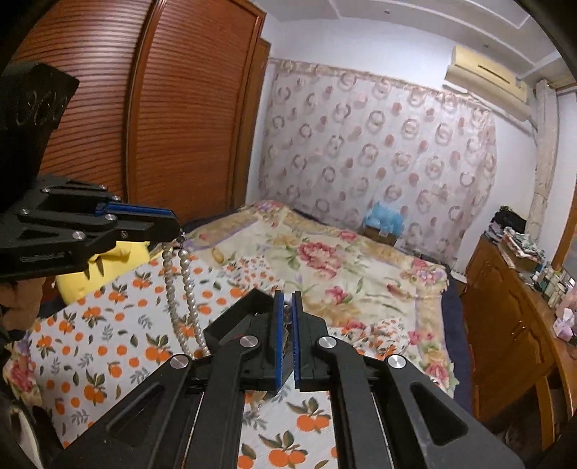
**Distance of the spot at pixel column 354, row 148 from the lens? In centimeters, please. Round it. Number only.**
185

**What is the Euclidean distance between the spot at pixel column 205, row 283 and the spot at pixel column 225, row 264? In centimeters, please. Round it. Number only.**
51

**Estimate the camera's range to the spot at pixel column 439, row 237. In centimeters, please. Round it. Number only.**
170

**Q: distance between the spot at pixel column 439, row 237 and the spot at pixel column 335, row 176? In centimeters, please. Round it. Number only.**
116

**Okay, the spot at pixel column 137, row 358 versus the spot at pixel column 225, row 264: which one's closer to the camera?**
spot at pixel column 137, row 358

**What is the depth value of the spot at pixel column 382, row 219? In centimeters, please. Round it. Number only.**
191

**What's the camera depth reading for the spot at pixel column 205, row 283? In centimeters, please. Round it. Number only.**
44

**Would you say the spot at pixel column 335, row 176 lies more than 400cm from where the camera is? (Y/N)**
N

